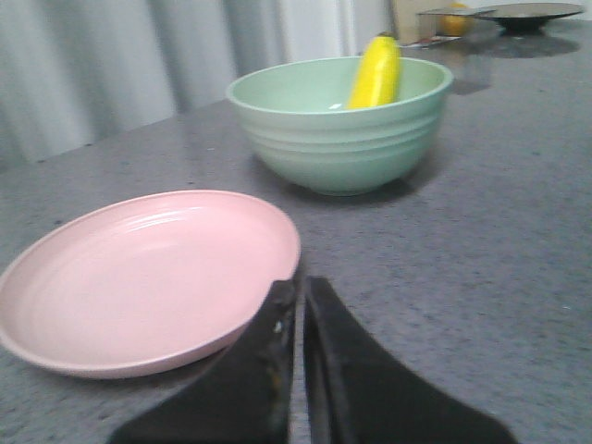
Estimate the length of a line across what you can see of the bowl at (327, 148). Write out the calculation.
Actual size ≈ 16.0 cm
Opposite edges: (241, 125), (437, 125)
Size in pixels = 437 − 241 = 196 px
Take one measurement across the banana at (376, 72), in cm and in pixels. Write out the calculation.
Actual size ≈ 4.0 cm
Opposite edges: (359, 67), (398, 79)
Size in pixels = √((398 − 359)² + (79 − 67)²) = 41 px
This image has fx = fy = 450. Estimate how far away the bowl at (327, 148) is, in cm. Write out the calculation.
Depth = focal length × actual size / size in pixels = 450 × 16.0 / 196 = 36.7 cm
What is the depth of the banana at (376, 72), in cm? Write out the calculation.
Depth = focal length × actual size / size in pixels = 450 × 4.0 / 41 = 43.9 cm
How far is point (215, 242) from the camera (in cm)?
35.9
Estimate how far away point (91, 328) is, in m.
0.28
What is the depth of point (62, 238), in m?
0.36
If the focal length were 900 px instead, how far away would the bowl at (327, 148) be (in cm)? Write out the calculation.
Depth = focal length × actual size / size in pixels = 900 × 16.0 / 196 = 73.5 cm
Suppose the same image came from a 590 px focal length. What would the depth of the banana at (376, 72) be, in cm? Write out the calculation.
Depth = focal length × actual size / size in pixels = 590 × 4.0 / 41 = 57.6 cm
